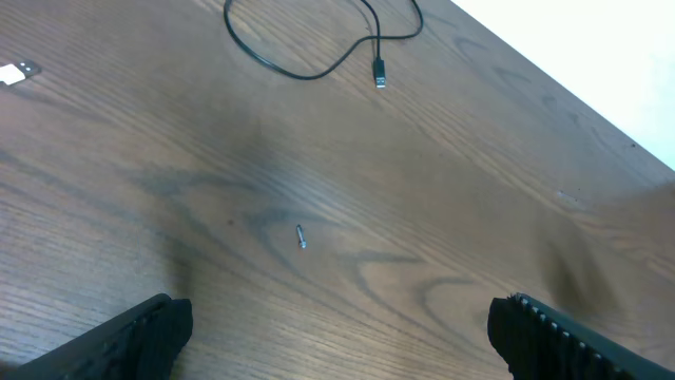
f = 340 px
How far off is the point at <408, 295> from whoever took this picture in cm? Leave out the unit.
39
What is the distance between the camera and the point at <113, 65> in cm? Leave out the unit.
33
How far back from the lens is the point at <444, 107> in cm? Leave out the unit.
54
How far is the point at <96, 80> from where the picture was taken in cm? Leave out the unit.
32
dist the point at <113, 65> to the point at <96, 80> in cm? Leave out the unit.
2
